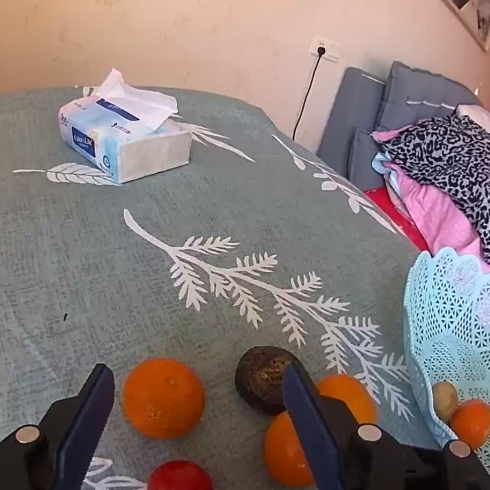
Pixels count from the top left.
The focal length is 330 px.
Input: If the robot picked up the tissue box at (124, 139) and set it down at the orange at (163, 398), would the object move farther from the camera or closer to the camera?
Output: closer
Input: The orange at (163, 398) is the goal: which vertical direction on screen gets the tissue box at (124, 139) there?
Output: down
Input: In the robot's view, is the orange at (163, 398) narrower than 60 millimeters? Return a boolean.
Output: true
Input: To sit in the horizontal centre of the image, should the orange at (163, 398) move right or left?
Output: right
